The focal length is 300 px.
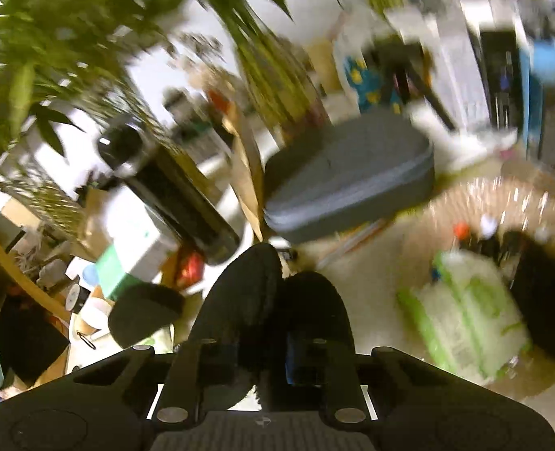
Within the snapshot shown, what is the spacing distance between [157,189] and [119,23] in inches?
10.51

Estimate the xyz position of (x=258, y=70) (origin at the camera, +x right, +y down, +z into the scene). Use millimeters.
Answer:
(-26, -235, 414)

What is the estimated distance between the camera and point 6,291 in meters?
0.56

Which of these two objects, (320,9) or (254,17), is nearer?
(254,17)

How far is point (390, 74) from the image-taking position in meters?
0.37

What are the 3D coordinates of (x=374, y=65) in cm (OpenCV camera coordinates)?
(13.2, -22.0, 35.6)

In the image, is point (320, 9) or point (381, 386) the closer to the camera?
point (381, 386)

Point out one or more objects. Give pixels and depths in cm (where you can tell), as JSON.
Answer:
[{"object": "clear bowl", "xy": [481, 202]}, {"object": "black fluffy earmuffs", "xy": [275, 299], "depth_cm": 12.6}, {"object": "grey zip case", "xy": [348, 178], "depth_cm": 30.7}]

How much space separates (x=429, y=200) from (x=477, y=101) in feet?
0.56

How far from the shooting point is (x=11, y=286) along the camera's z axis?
0.58m

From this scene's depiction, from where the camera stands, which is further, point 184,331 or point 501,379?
point 184,331

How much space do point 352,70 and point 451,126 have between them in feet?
0.55

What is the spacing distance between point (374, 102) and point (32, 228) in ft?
4.33

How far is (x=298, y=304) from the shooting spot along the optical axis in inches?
5.03

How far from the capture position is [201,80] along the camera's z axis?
0.934ft

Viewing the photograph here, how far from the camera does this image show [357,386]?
0.210ft

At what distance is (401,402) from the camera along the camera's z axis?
2.22 inches

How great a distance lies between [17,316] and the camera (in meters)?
0.54
